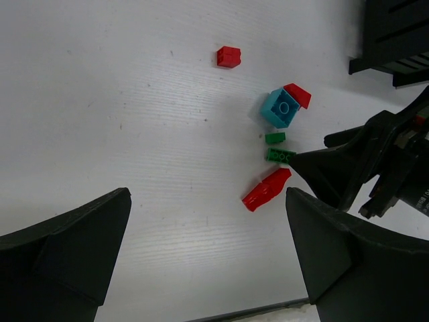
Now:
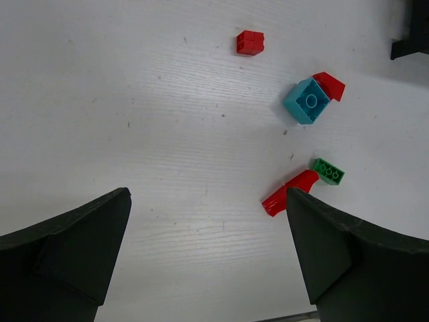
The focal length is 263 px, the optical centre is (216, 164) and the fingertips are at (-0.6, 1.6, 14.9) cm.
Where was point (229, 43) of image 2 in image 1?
[210, 57]
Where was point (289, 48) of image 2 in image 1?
[263, 62]
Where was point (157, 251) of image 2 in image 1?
[146, 245]
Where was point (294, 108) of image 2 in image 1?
[269, 114]
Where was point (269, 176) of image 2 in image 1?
[247, 175]
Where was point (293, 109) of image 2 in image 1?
[268, 115]
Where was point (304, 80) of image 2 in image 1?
[276, 90]
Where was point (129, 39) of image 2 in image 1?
[122, 51]
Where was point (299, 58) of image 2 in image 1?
[271, 71]
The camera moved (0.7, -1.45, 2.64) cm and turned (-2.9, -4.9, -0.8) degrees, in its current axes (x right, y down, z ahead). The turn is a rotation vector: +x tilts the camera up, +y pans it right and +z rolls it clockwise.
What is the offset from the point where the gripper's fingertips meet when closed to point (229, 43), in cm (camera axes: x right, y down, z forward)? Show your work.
Same point in image 1: (210, 57)
Lens distortion: small
Without the rotation = (210, 57) rotated by (2.9, 4.9, 0.8) degrees = (234, 41)
Parallax in x = 234 - 229 = 5 px, too small to triangulate
Depth by eye ≈ 24.1 cm
Right of the camera = (x - centre x) * depth / focal length = (229 - 216) * 24.1 / 263 = 1.2 cm
Down from the camera = (y - centre y) * depth / focal length = (43 - 164) * 24.1 / 263 = -11.1 cm
Offset = (right, down, depth) - fingertips = (1.2, -11.1, 24.1) - (-0.6, 1.6, 14.9) = (1.8, -12.7, 9.2) cm
Between the fingers? no
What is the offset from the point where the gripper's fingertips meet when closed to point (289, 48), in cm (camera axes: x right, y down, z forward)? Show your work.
Same point in image 1: (263, 62)
Lens distortion: small
Without the rotation = (263, 62) rotated by (2.9, 4.9, 0.8) degrees = (290, 45)
Parallax in y = 45 - 48 = -3 px, too small to triangulate
Depth by eye ≈ 26.3 cm
Right of the camera = (x - centre x) * depth / focal length = (289 - 216) * 26.3 / 263 = 7.3 cm
Down from the camera = (y - centre y) * depth / focal length = (48 - 164) * 26.3 / 263 = -11.6 cm
Offset = (right, down, depth) - fingertips = (7.3, -11.6, 26.3) - (-0.6, 1.6, 14.9) = (7.9, -13.2, 11.4) cm
Between the fingers? no
